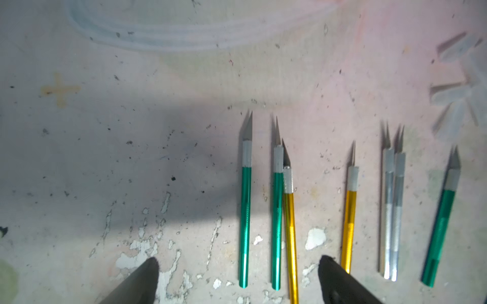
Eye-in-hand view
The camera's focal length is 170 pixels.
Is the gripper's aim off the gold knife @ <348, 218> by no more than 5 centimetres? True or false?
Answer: False.
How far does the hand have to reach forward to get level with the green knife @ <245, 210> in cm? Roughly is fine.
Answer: 5
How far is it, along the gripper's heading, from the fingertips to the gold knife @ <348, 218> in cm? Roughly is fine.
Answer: 5
